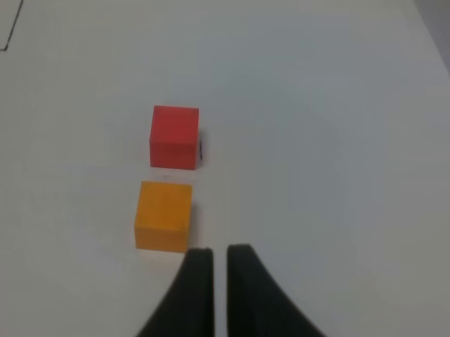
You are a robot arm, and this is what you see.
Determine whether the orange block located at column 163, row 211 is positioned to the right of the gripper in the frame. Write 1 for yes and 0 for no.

0

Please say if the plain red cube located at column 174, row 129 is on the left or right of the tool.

Left

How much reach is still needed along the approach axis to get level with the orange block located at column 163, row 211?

0.218 m

